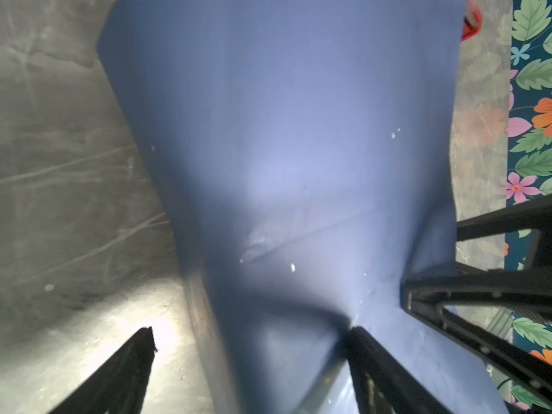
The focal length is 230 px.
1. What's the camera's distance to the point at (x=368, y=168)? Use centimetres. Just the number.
7.7
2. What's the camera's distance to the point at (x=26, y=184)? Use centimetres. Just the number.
8.6
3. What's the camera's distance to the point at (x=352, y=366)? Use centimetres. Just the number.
9.2
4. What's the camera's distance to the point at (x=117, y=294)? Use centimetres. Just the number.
10.8
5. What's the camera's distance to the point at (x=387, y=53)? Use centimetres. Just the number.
7.5
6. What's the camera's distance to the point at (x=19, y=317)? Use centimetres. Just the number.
8.6
